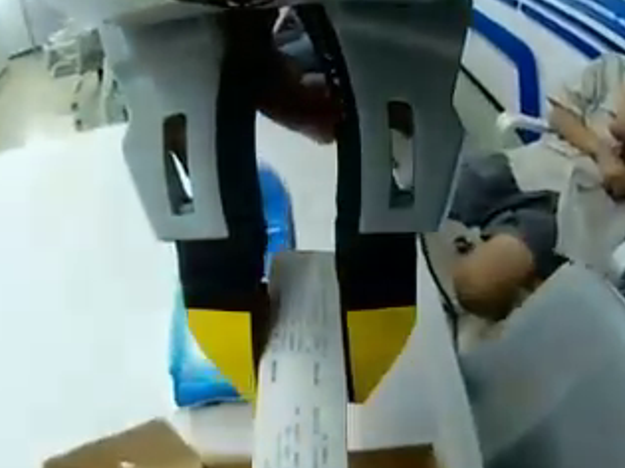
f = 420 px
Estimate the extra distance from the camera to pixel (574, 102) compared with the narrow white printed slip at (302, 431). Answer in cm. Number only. 87.0
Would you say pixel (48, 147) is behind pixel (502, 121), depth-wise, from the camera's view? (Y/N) N
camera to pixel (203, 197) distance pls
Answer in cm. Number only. 10.8
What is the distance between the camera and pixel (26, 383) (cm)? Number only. 34.8
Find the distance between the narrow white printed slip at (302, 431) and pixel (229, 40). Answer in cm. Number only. 10.9
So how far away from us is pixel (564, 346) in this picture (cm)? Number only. 28.8
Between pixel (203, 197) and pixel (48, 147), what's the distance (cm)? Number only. 76.8
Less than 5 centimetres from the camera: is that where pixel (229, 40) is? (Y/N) N
